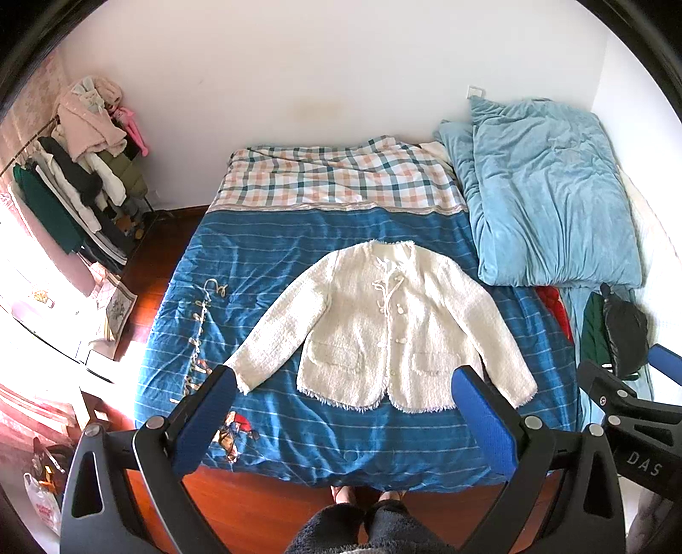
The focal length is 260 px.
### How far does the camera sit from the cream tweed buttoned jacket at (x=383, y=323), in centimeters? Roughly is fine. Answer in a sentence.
The cream tweed buttoned jacket at (x=383, y=323) appears at a camera distance of 73 cm.

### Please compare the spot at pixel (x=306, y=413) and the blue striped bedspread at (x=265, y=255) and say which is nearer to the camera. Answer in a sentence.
In the depth comparison of the spot at pixel (x=306, y=413) and the blue striped bedspread at (x=265, y=255), the closer one is the spot at pixel (x=306, y=413).

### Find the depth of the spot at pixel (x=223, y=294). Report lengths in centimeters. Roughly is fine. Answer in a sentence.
The camera's distance to the spot at pixel (x=223, y=294) comes out to 82 cm.

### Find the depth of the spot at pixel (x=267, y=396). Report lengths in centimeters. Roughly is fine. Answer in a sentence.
The camera is separated from the spot at pixel (x=267, y=396) by 64 cm.

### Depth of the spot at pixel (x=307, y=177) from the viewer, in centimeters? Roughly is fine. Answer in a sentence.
By my estimate, the spot at pixel (x=307, y=177) is 108 cm from the camera.

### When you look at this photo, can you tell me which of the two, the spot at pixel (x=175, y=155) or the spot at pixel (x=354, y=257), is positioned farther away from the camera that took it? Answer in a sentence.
In terms of distance to the camera, between the spot at pixel (x=175, y=155) and the spot at pixel (x=354, y=257) the larger belongs to the spot at pixel (x=175, y=155).

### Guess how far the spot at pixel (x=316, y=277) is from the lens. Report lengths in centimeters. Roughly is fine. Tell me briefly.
The spot at pixel (x=316, y=277) sits 82 cm from the camera.

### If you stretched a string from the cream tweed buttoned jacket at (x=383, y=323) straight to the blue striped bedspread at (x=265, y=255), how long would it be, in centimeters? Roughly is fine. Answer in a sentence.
The cream tweed buttoned jacket at (x=383, y=323) and the blue striped bedspread at (x=265, y=255) are 48 cm apart.

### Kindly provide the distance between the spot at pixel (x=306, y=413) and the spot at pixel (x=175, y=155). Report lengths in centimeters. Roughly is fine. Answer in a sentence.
The spot at pixel (x=306, y=413) and the spot at pixel (x=175, y=155) sit about 169 cm from each other.

